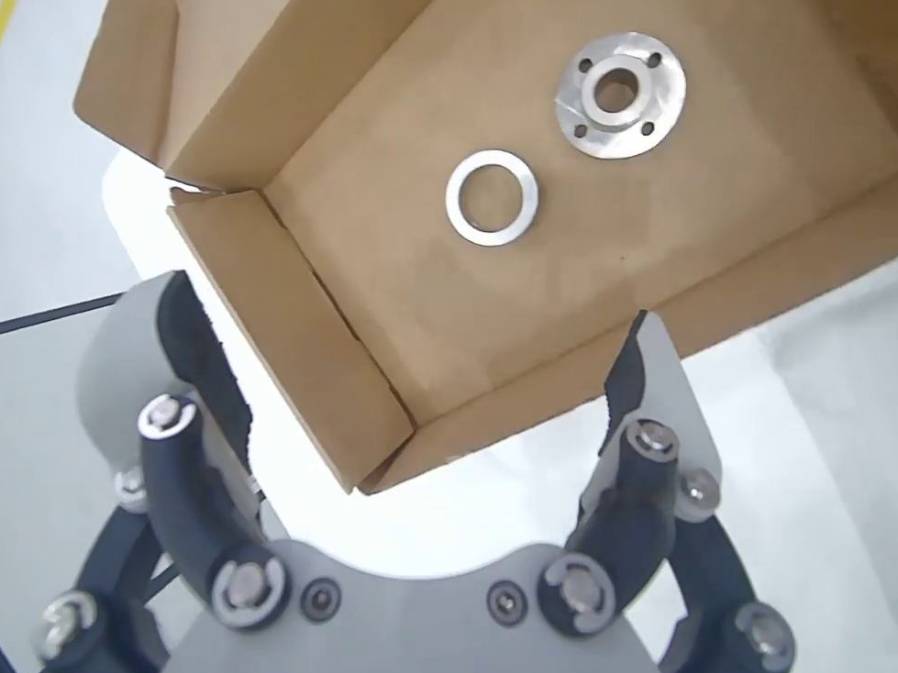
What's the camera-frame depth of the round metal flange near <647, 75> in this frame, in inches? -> 7.2 inches
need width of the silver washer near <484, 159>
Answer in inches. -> 2.0 inches
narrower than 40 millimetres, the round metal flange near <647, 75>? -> no
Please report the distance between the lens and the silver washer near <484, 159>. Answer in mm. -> 229 millimetres
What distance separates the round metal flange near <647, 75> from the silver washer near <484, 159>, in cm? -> 8.1 centimetres
